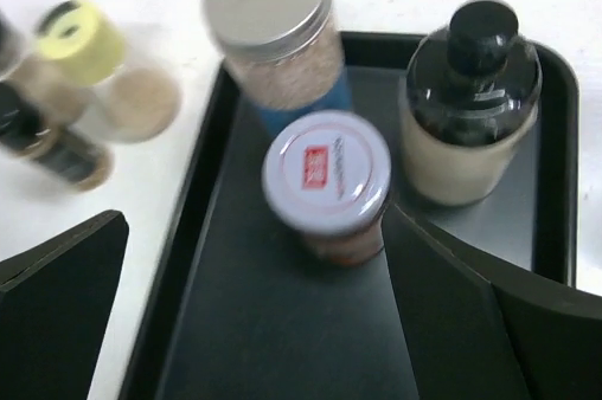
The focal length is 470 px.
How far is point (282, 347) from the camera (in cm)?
29.0
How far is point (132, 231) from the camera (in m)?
0.349
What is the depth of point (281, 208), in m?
0.224
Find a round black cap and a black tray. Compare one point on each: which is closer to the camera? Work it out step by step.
Round black cap: at (484, 28), depth: about 18.0 cm
Black tray: at (264, 340), depth: about 29.4 cm
Compare the depths: 18.0 < 29.4
Answer: round black cap
